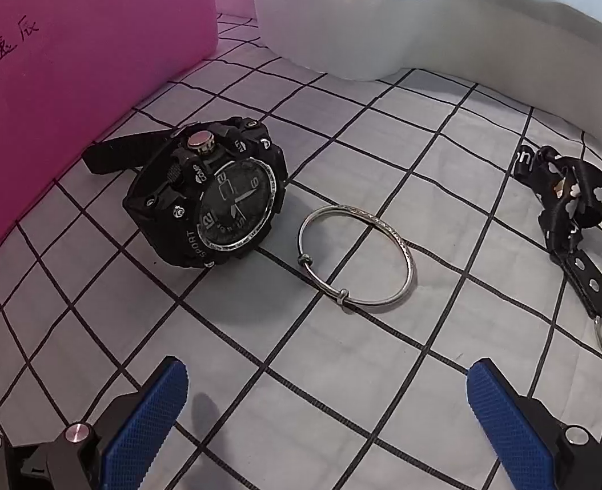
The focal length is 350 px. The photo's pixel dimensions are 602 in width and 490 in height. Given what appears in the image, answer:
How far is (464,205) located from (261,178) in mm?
98

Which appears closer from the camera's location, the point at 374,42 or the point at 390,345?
the point at 390,345

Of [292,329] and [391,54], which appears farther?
[391,54]

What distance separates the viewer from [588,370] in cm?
10.6

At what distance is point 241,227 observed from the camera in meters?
0.14

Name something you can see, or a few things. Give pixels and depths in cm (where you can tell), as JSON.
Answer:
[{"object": "black sport watch", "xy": [208, 206], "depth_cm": 12.1}, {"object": "silver bangle", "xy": [355, 255]}, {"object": "pink plastic bin", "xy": [14, 68]}, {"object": "black strap keychain", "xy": [571, 223], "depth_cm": 13.0}]

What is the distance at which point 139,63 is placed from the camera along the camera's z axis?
0.662 feet

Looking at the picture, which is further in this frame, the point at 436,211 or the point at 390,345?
the point at 436,211

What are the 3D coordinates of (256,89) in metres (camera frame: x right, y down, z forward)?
(-0.032, -0.106, 0.223)

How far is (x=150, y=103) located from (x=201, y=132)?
15.2cm

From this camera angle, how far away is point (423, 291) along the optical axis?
0.14 metres

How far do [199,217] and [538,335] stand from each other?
0.468 feet

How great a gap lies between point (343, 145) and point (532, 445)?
0.540 feet

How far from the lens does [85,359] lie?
128 mm

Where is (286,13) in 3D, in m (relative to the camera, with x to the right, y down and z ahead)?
(-0.014, -0.171, 0.219)

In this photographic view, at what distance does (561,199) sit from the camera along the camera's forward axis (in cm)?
13.0

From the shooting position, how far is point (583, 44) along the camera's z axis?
153 millimetres

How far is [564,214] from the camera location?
12.9 cm
